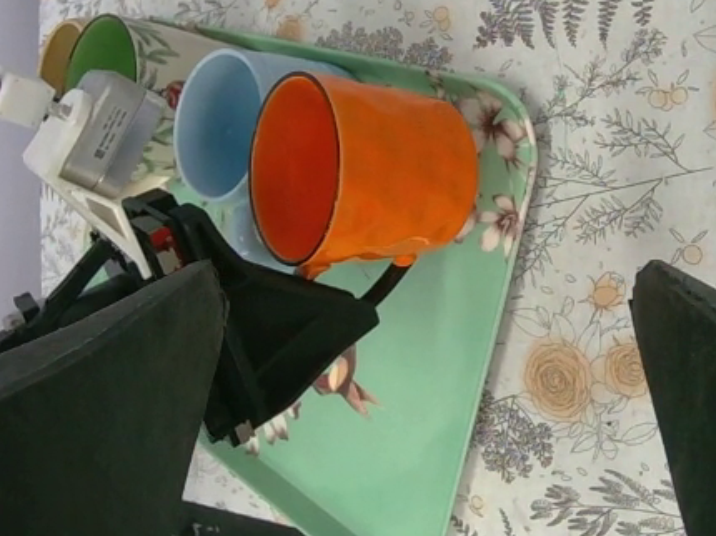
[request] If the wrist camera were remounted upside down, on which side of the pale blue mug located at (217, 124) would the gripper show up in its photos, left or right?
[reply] left
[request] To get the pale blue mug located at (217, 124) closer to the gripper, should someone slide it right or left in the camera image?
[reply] right
